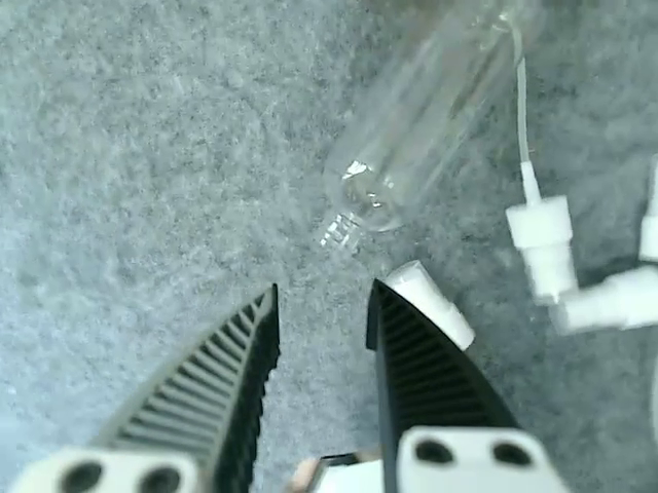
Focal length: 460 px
how much farther is pixel <39, 433> compared to pixel <560, 17>
Use cm.
5.7 cm
which one is more distant pixel <292, 451> or pixel <581, 327>
pixel <292, 451>
